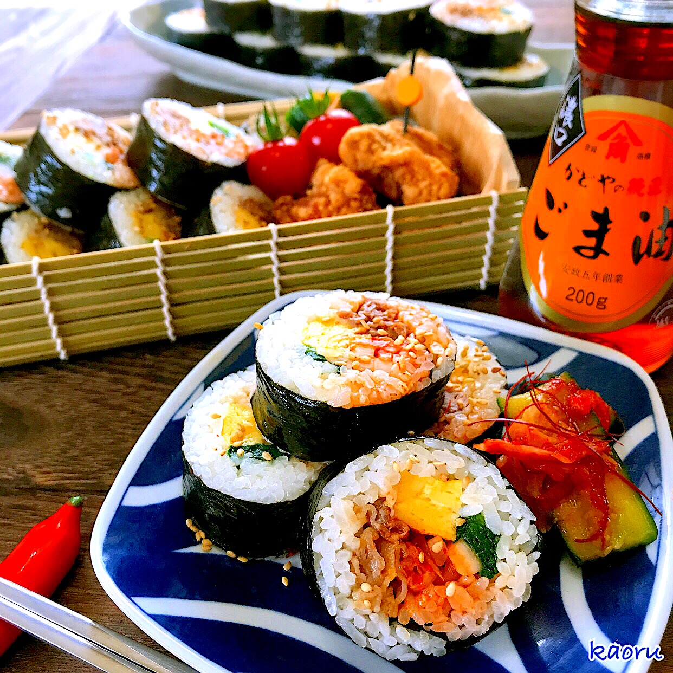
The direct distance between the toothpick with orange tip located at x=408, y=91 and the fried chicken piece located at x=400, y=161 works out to 0.027 m.
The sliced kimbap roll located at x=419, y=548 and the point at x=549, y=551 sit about 0.036 m from each other.
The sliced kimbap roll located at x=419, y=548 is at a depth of 0.233 m.
